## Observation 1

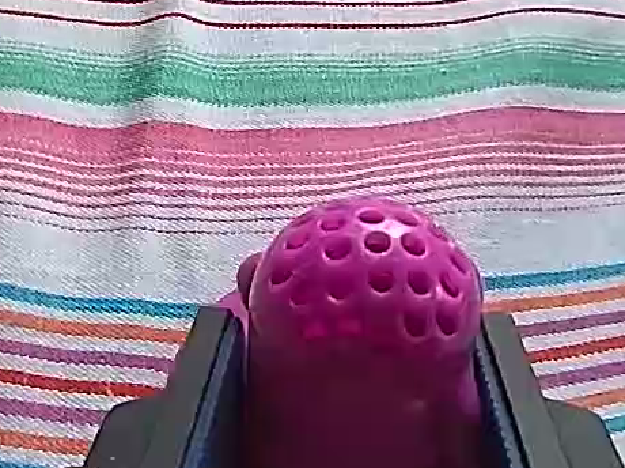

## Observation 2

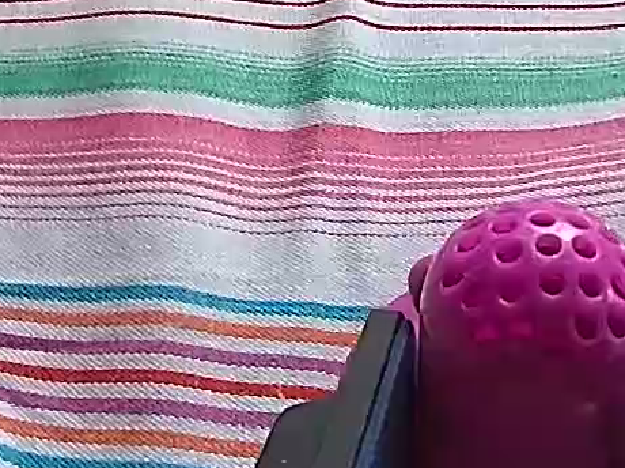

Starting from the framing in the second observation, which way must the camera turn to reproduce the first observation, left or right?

right

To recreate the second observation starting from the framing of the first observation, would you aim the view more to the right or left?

left

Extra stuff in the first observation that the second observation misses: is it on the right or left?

right

